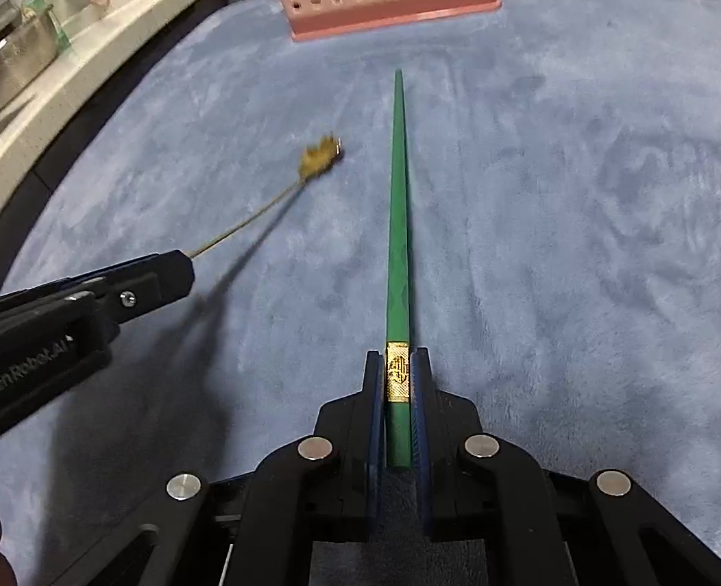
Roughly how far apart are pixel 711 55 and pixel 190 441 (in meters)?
0.389

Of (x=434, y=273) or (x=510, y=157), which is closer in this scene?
(x=434, y=273)

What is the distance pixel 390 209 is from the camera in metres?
0.178

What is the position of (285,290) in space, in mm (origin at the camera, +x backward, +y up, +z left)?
(-184, 1, 33)

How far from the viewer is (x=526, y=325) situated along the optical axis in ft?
0.470

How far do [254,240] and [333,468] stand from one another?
15.1cm

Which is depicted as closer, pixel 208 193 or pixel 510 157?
pixel 510 157

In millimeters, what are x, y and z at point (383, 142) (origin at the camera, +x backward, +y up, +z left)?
(-217, 80, -12)

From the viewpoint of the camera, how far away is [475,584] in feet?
0.342

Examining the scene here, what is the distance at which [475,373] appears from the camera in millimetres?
141

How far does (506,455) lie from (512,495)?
0.036 feet

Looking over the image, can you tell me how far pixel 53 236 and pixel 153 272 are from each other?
0.790 ft

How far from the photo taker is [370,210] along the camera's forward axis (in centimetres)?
19.4

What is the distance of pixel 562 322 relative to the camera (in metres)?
0.139

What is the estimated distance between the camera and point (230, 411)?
16.1cm

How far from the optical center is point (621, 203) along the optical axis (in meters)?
0.155

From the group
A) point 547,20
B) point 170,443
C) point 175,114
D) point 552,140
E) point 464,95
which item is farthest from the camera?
point 175,114

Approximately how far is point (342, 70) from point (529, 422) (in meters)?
0.260

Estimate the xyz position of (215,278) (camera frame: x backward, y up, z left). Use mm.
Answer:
(-201, 6, 71)

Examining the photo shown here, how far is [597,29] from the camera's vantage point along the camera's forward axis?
22.8cm

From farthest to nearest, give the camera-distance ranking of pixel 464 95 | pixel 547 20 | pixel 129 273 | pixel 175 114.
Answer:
pixel 175 114
pixel 547 20
pixel 464 95
pixel 129 273

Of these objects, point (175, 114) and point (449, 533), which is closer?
point (449, 533)

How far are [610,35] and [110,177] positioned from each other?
0.406m
